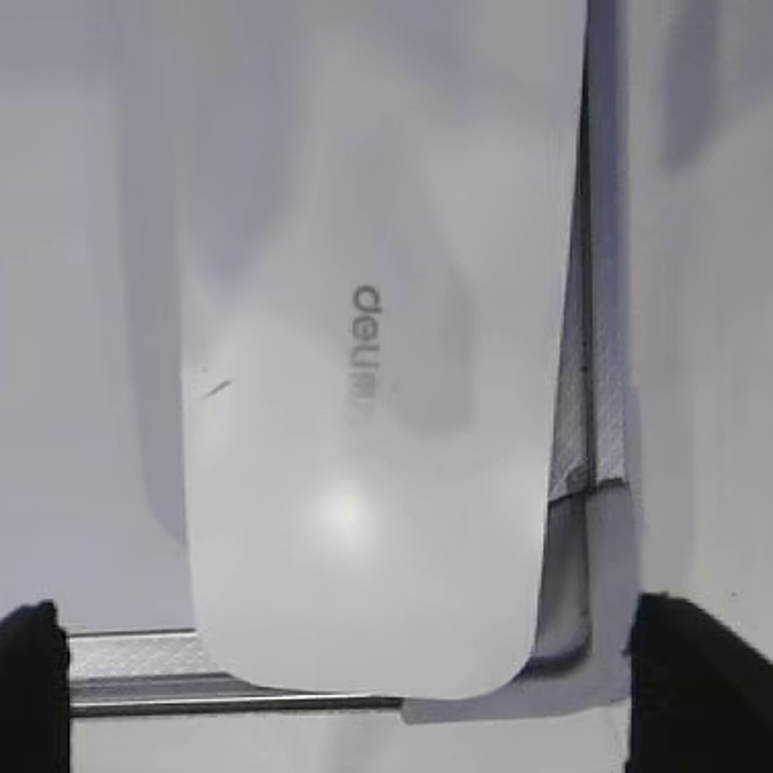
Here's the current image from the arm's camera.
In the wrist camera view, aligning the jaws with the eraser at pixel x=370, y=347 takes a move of one centimetre to the right and two centimetres up.
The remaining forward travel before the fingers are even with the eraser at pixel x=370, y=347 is six centimetres.
